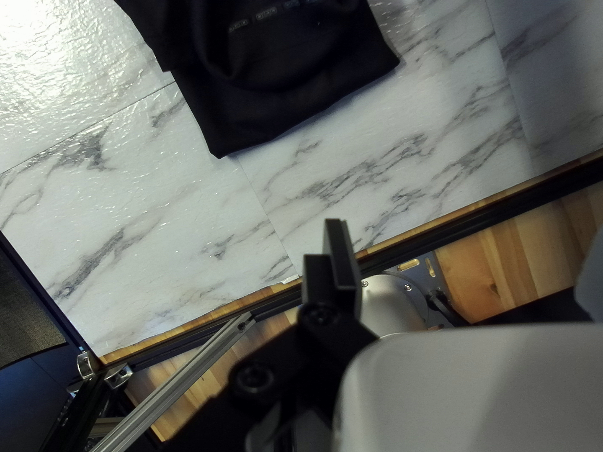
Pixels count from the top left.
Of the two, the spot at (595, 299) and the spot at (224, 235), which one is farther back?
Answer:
spot at (224, 235)
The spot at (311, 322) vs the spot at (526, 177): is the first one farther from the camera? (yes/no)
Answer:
no
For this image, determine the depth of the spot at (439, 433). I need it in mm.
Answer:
65
